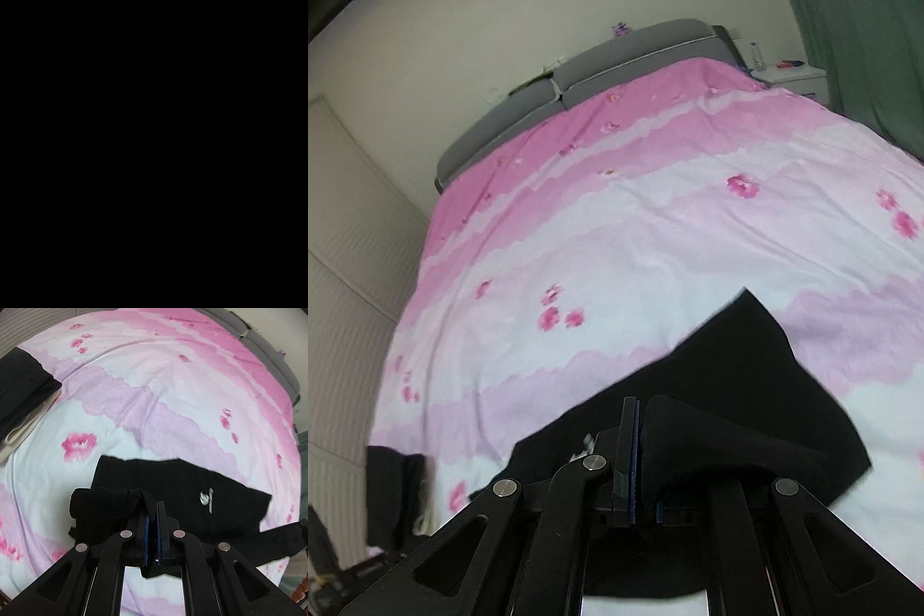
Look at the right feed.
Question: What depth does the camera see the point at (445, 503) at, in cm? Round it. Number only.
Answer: 39

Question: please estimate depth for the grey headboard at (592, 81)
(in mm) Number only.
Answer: 1156

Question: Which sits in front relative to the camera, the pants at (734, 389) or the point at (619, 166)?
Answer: pants at (734, 389)

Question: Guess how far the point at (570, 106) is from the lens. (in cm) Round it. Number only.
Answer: 123

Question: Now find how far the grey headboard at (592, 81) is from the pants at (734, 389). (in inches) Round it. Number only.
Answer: 61

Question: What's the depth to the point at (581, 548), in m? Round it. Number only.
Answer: 0.05

